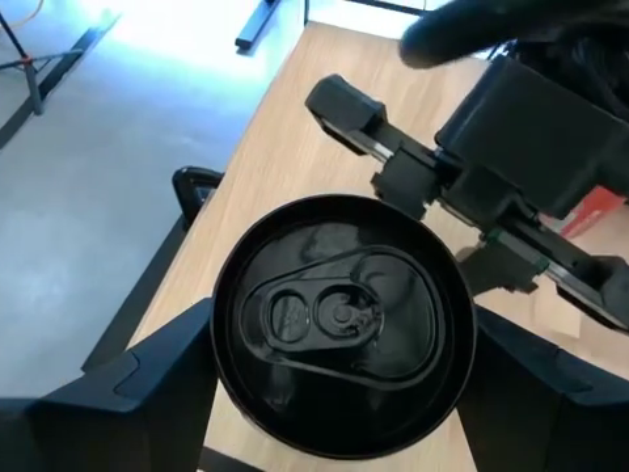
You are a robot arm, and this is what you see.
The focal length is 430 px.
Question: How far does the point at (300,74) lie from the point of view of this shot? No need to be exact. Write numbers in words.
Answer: sixteen inches

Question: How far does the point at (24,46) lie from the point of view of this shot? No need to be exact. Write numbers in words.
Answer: seventy-two inches

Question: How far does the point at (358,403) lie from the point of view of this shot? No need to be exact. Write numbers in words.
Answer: four inches

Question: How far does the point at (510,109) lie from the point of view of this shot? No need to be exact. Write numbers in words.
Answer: seven inches

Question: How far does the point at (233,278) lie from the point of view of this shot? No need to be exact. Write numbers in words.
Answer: four inches

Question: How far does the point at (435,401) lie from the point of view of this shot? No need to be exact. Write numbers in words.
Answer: four inches

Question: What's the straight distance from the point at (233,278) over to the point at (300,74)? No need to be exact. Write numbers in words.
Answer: thirteen inches

